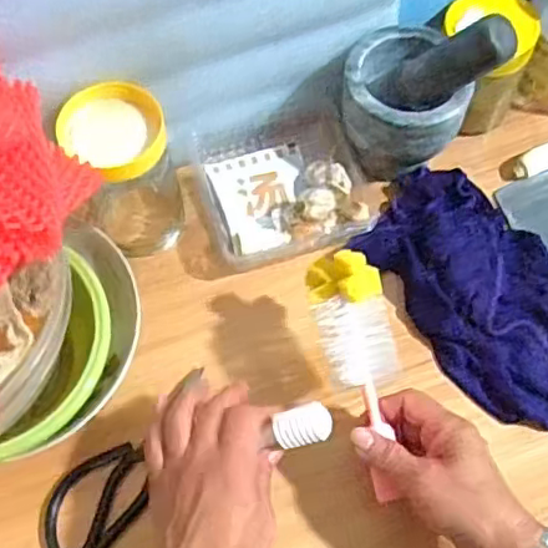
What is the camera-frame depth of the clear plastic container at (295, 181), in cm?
62.6
